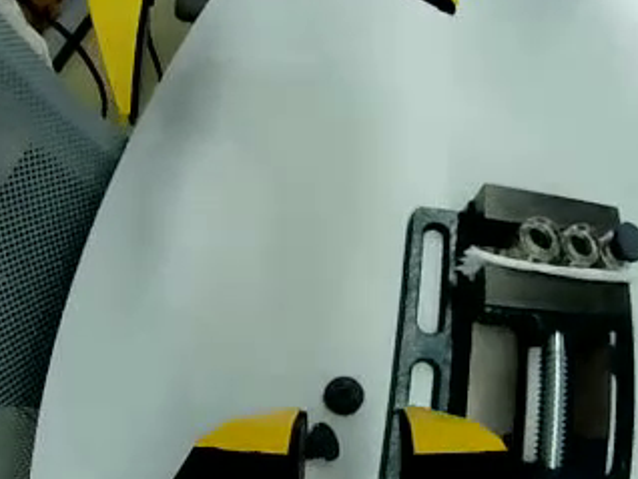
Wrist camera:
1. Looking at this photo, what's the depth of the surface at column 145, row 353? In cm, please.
It's about 20.2 cm away.
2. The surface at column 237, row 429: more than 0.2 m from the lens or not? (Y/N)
N
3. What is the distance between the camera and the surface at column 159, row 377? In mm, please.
About 197 mm from the camera.
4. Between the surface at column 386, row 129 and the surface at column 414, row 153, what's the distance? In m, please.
About 0.025 m.
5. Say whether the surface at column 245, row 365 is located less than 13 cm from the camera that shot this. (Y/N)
N
